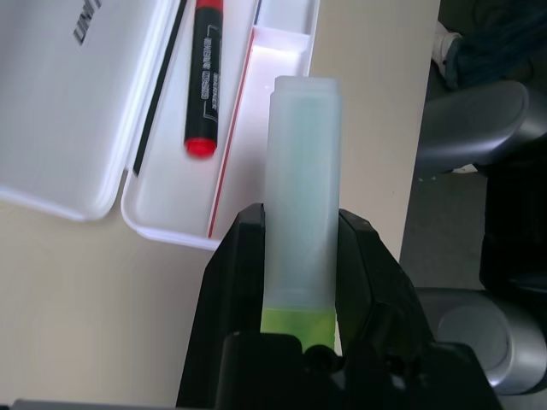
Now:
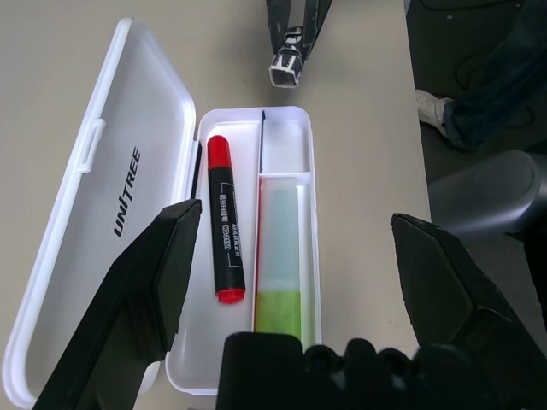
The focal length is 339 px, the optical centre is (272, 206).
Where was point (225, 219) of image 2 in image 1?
[206, 67]
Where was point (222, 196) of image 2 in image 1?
[207, 41]
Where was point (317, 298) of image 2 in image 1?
hidden
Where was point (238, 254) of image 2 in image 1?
[214, 106]
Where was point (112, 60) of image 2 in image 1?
out of view
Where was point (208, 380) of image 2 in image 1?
[164, 224]
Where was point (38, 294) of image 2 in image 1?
out of view
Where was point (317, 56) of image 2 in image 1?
out of view
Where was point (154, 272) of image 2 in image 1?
on the gripper
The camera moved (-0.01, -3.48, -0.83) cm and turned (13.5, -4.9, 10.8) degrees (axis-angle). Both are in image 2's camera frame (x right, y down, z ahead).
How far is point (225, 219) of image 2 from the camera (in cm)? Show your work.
In image 1: (206, 67)
Lens distortion: small
Without the rotation = (206, 67) rotated by (-13.5, 4.9, -10.8) degrees = (223, 165)
Parallax in y = 165 - 219 = -54 px
Pixels from centre = 165 - 206 = -41 px
Depth = (focal length × move down - pixels from centre × move ahead) / parallax = (339 × (-3.48) - (-41) × (-0.83)) / (-54) = (-1179.72 - 34.03) / (-54) = -1213.75 / (-54) = 22.5 cm
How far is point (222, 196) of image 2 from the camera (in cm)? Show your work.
In image 1: (207, 41)
Lens distortion: small
Without the rotation = (207, 41) rotated by (-13.5, 4.9, -10.8) degrees = (220, 143)
Parallax in y = 143 - 196 = -53 px
Pixels from centre = 143 - 206 = -63 px
Depth = (focal length × move down - pixels from centre × move ahead) / parallax = (339 × (-3.48) - (-63) × (-0.83)) / (-53) = (-1179.72 - 52.29) / (-53) = -1232.01 / (-53) = 23.2 cm
